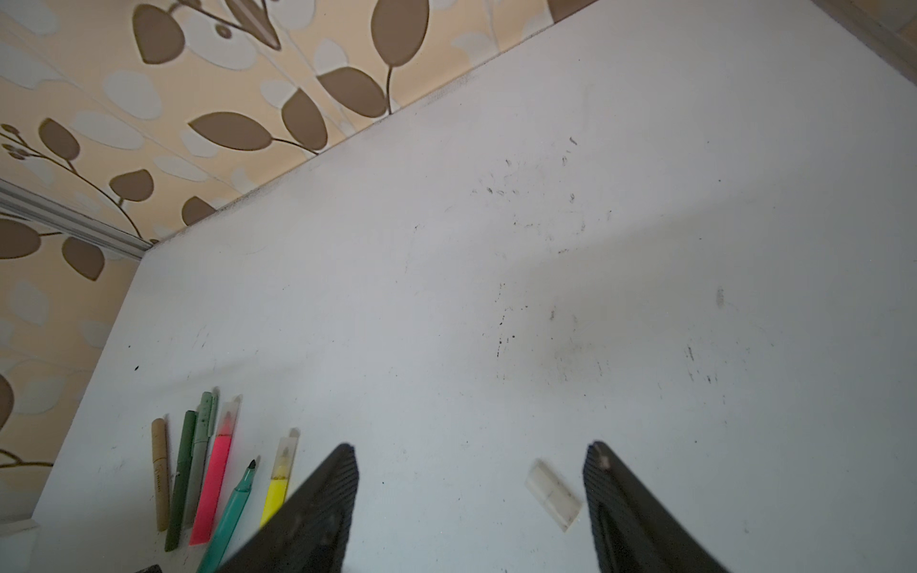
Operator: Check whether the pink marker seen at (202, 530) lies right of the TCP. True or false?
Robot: false
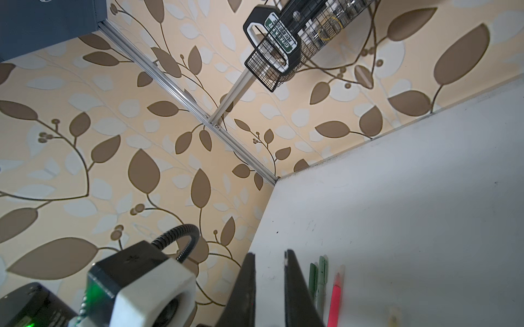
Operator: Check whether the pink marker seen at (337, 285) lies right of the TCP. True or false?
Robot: true
